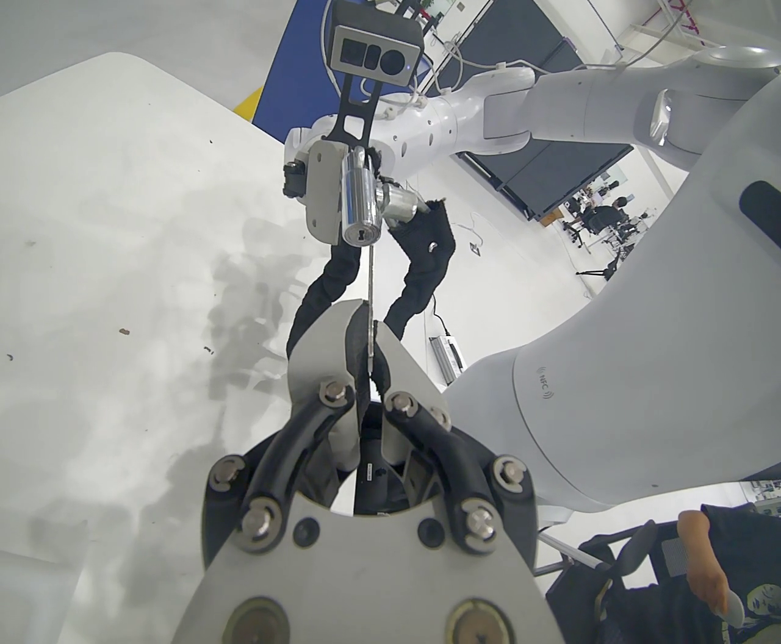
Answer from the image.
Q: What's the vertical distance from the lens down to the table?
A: It's 33.9 centimeters up.
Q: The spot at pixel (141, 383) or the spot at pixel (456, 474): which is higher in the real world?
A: The spot at pixel (456, 474) is higher.
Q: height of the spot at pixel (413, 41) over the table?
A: It's 32.2 centimeters up.
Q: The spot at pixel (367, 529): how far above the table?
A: Its height is 27.9 centimeters.
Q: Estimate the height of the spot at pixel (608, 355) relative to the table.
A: Its height is 27.1 centimeters.
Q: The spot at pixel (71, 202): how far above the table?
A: Its height is 0.0 centimeters.
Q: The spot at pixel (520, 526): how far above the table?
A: Its height is 29.4 centimeters.
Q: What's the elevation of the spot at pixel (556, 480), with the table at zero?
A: Its height is 16.2 centimeters.
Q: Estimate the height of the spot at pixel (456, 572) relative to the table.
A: It's 29.0 centimeters up.
